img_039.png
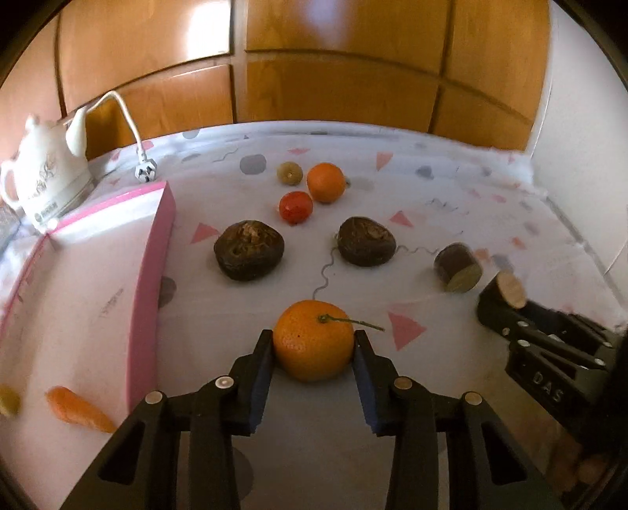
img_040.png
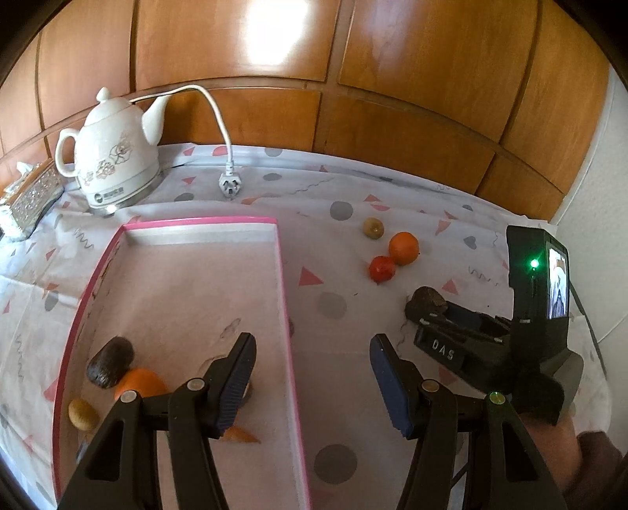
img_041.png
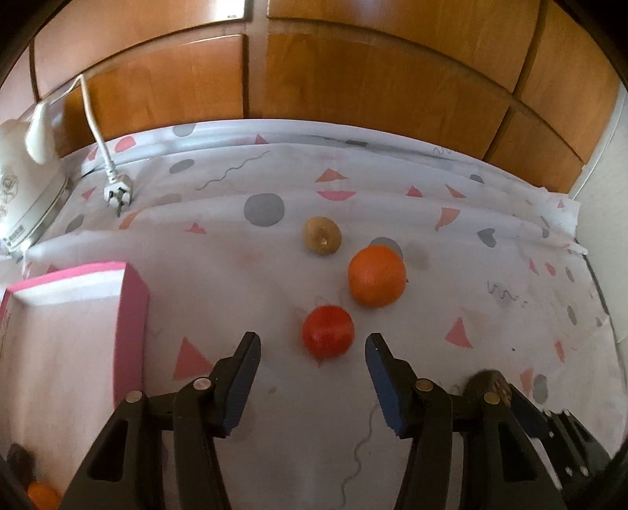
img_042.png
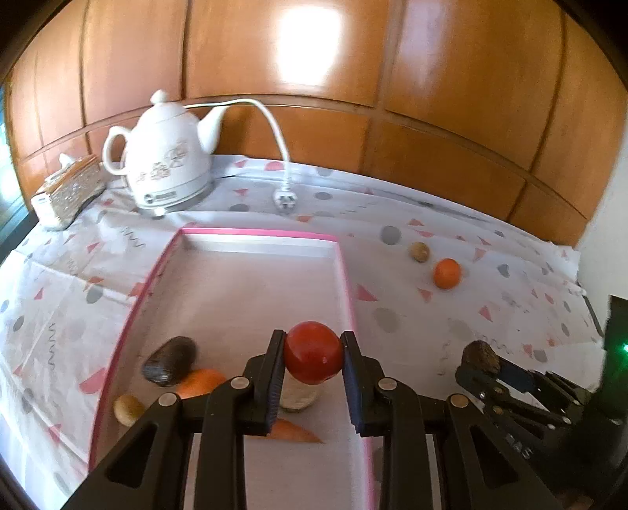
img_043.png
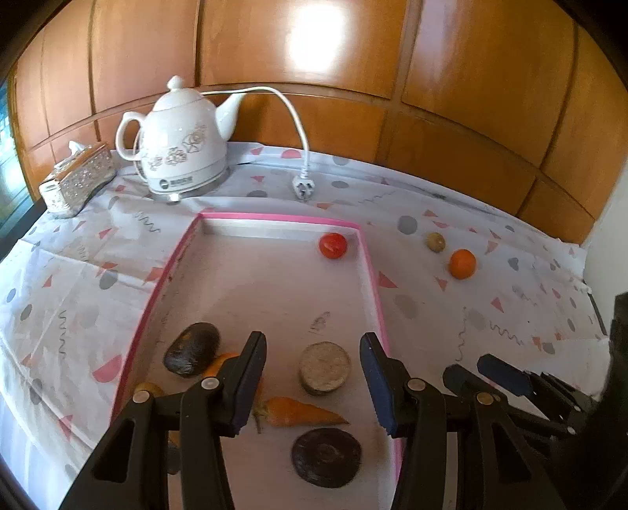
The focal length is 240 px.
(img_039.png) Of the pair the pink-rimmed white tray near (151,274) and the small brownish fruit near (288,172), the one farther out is the small brownish fruit.
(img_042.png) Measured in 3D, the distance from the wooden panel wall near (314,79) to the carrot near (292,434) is 47.6 centimeters.
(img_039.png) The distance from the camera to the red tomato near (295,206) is 18.9 centimeters.
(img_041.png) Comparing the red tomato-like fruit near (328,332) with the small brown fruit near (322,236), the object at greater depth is the small brown fruit.
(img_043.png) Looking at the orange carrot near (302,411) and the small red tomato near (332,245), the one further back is the small red tomato.
